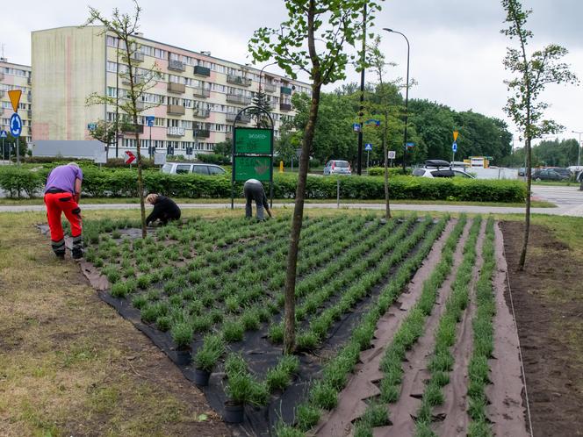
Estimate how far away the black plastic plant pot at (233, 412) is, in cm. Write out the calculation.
Edge pixels: (233, 401), (233, 424)
Physical size ~ 15.2 cm
Apparent size = 424 - 401 = 23 px
Focal length ~ 590 px
Depth = focal length * physical size / apparent size = 590 * 15.2 / 23 = 389.9 cm
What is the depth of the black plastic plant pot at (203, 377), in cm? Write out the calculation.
Edge pixels: (201, 368), (201, 387)
Physical size ~ 15.2 cm
Apparent size = 387 - 368 = 19 px
Depth = focal length * physical size / apparent size = 590 * 15.2 / 19 = 472.0 cm
